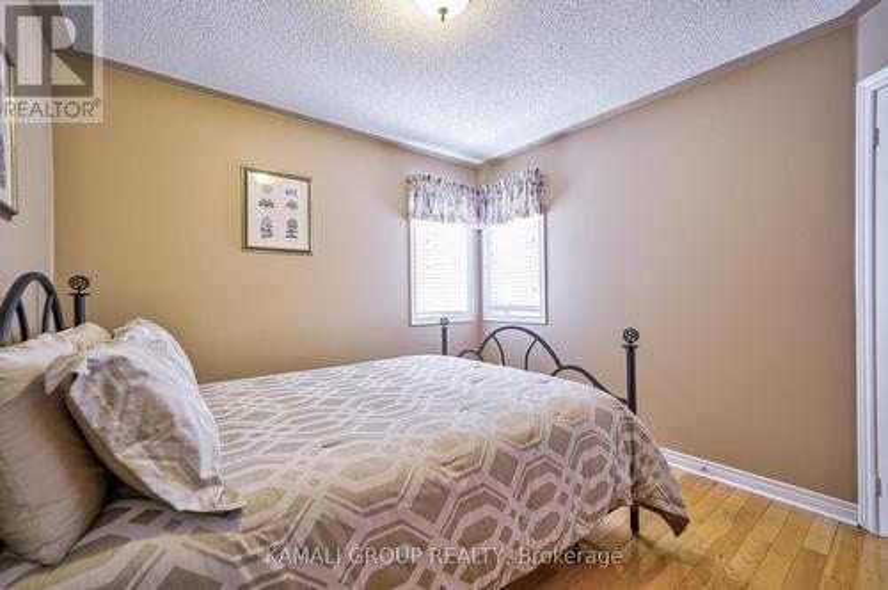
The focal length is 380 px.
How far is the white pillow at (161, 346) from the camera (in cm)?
138.4
